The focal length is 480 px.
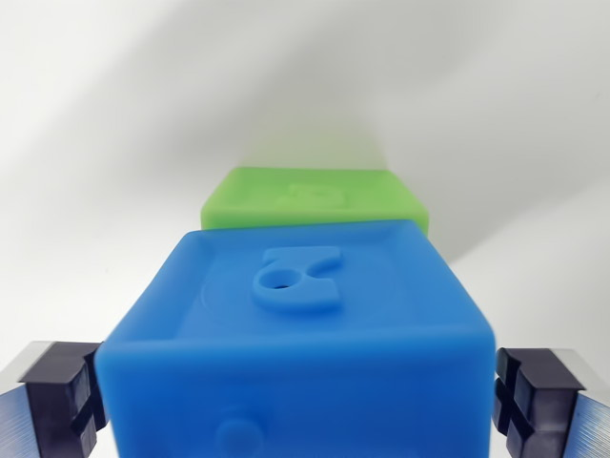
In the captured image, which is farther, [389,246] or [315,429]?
[389,246]

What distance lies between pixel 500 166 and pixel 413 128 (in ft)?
0.107

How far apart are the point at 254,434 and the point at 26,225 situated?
140 millimetres

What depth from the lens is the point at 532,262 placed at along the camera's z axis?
17.3cm

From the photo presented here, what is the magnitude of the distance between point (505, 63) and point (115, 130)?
0.416 feet

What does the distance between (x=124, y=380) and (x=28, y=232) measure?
0.127 metres

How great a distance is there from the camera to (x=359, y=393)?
2.72 inches

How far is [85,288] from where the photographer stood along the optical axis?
17.7 centimetres

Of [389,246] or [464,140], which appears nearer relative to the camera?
[389,246]

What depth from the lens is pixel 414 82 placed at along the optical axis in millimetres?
154

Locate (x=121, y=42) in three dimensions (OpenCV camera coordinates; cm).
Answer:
(-5.9, -5.9, 15.1)

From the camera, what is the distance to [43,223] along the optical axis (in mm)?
169

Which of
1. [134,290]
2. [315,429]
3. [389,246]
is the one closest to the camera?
[315,429]

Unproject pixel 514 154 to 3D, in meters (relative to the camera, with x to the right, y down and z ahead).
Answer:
(0.067, -0.025, 0.161)

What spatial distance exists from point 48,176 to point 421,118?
126 mm

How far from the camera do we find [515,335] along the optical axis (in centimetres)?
18.2

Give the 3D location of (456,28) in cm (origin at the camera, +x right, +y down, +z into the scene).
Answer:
(4.4, -6.2, 14.9)

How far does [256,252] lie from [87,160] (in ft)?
0.310

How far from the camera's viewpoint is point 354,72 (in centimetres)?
15.3

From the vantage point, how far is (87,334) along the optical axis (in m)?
0.183

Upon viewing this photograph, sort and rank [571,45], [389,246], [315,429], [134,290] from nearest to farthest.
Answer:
[315,429] < [389,246] < [571,45] < [134,290]

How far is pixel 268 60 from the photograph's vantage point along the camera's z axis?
153mm

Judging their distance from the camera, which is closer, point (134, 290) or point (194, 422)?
point (194, 422)
